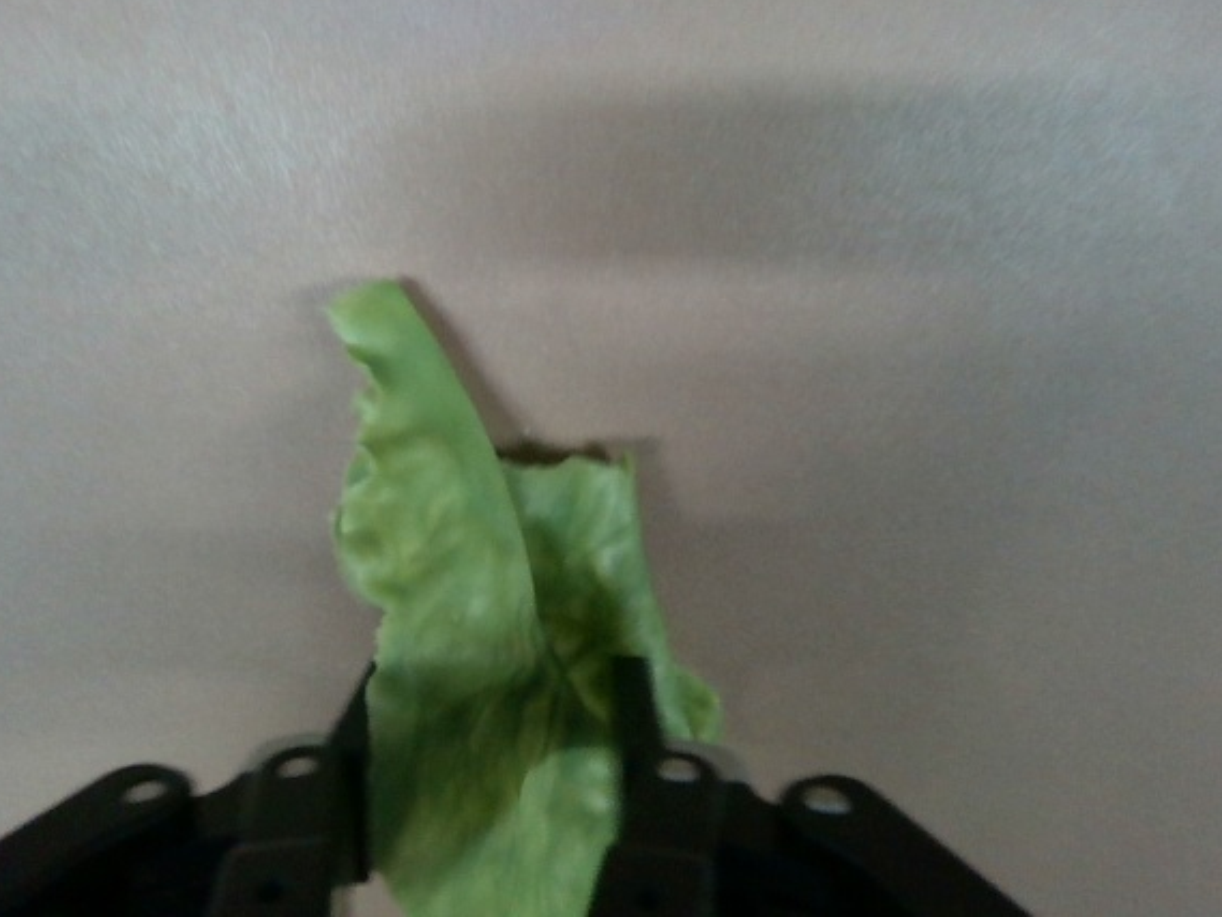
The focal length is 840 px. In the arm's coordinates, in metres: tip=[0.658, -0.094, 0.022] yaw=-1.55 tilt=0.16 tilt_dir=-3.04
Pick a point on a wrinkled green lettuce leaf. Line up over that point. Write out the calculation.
Wrinkled green lettuce leaf: at (479, 638)
Going straight down, the gripper lands at: (508, 725)
Error right in the picture ≈ -0.003 m
Error up in the picture ≈ 0.026 m
Picture right, in the arm's axes = (cos(yaw), sin(yaw)) = (cos(-1.55), sin(-1.55)) = (0.021, -1.000)
Picture up, in the arm's axes = (-sin(yaw), cos(yaw)) = (1.000, 0.021)
Move = error right × picture right + error up × picture up = -0.003 × (0.021, -1.000) + 0.026 × (1.000, 0.021) = (0.026, 0.004) m
Target = tip + move = (0.658, -0.094) + (0.026, 0.004) = (0.684, -0.090) m
Length of the move = √(0.026² + 0.004²) = 0.026 m
Already lined up (within 0.02 m)? 0.026 ≥ 0.02, so no
